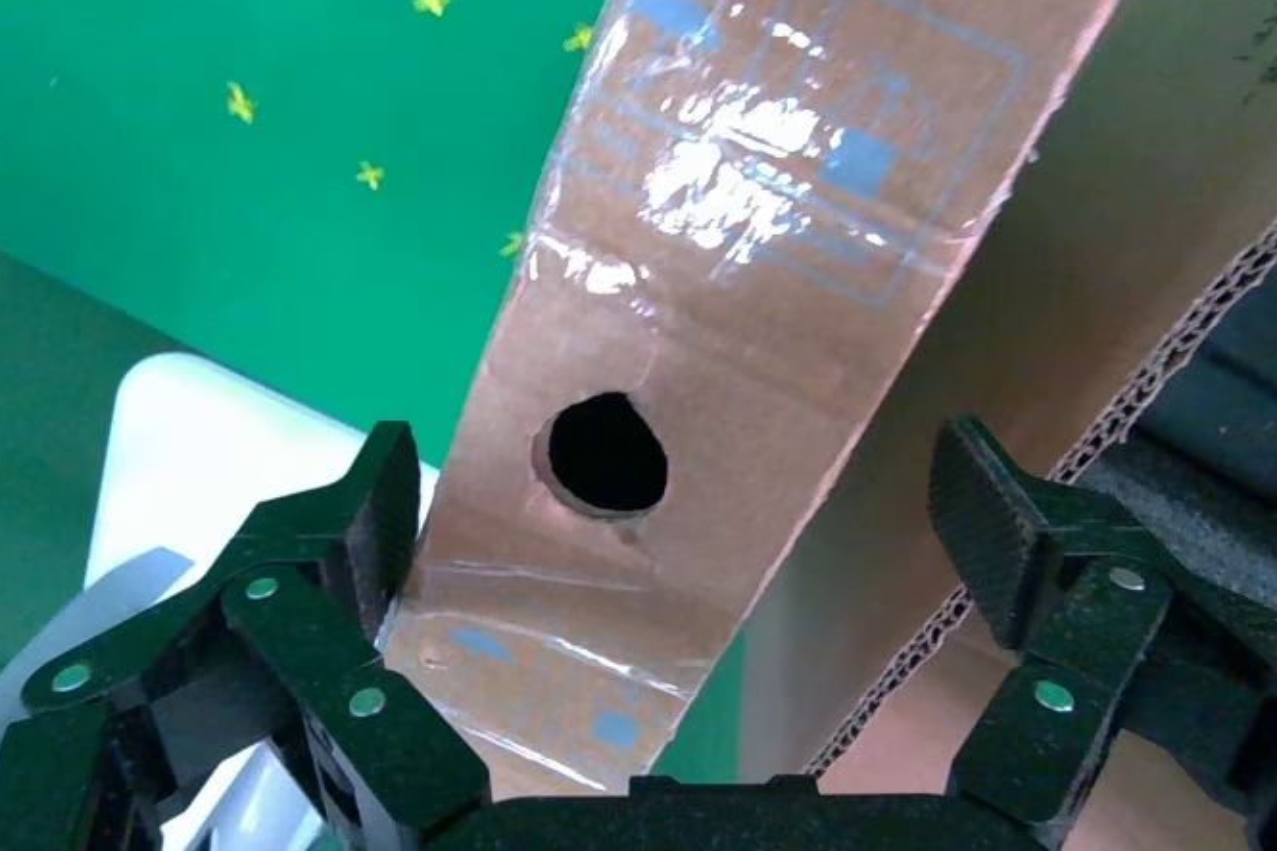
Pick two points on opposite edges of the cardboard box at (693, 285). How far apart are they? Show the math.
True span ≈ 4.8 cm
Endpoints: (540, 198), (882, 393)
Apparent span = √((882 - 540)² + (393 - 198)²) = 394 px
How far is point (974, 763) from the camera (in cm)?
7.4
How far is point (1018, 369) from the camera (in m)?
0.180
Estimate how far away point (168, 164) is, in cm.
36.9
